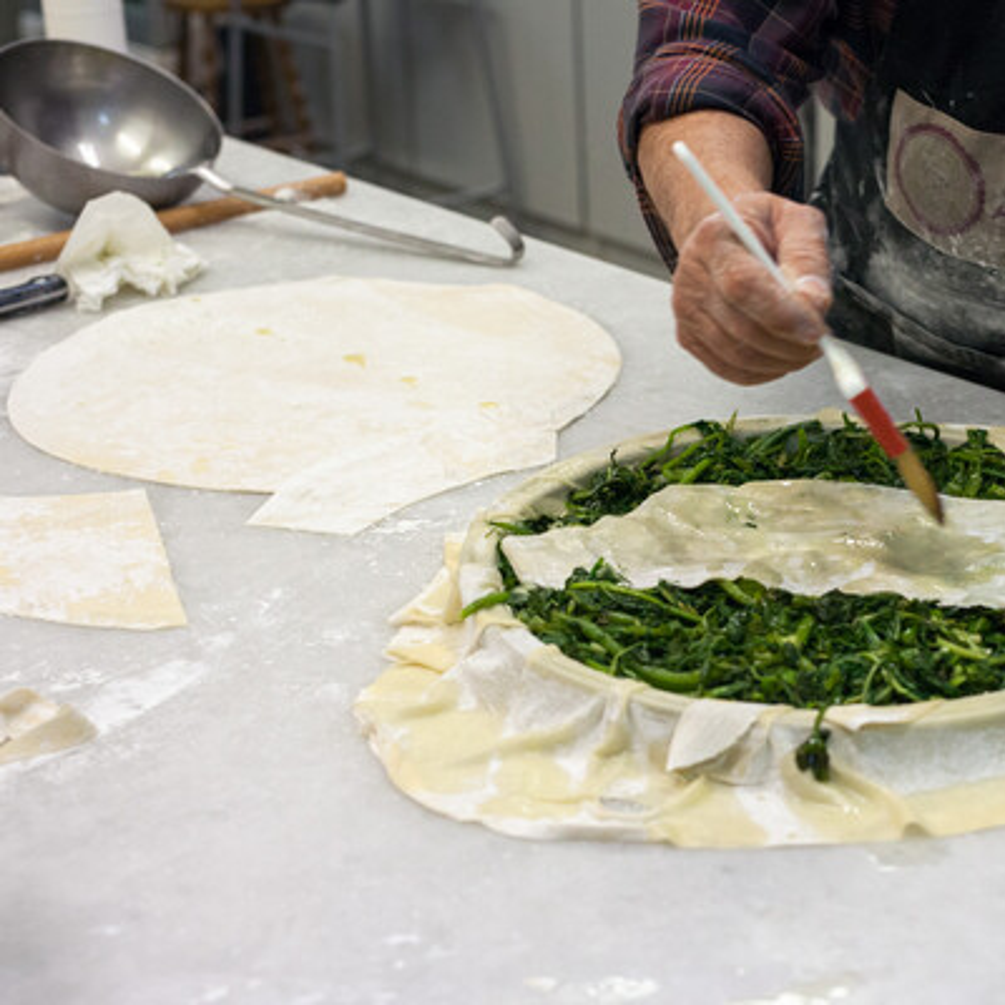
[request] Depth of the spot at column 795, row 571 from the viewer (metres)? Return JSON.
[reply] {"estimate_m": 1.24}
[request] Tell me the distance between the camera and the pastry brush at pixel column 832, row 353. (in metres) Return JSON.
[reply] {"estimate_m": 1.18}
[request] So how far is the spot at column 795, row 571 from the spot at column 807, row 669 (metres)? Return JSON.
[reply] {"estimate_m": 0.11}
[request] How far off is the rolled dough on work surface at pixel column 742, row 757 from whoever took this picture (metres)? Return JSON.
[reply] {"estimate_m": 1.10}
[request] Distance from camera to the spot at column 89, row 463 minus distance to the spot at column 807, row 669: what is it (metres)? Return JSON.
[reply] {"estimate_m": 0.30}
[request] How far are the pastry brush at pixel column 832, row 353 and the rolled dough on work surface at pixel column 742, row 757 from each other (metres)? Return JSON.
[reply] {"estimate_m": 0.22}
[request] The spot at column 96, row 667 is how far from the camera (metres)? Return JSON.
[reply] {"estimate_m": 1.23}
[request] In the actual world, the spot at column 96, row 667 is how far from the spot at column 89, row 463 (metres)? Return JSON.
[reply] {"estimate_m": 0.25}
